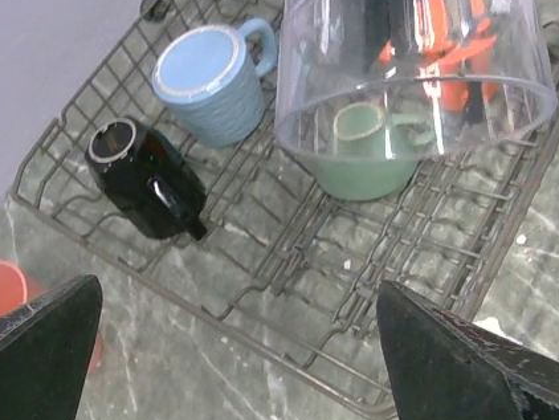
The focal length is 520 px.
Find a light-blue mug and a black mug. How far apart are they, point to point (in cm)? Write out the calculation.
Light-blue mug: at (211, 80), depth ≈ 49.0 cm
Black mug: at (145, 179), depth ≈ 45.7 cm
Gap in the image plane ≈ 11.2 cm
Depth gap = 49.0 - 45.7 = 3.3 cm
Total distance = sqrt(gap in the image plane^2 + depth gap^2) = sqrt(11.2^2 + 3.3^2) = 11.7 cm
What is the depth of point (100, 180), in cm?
46.1
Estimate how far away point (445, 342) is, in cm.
10.5
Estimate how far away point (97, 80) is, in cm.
70.6
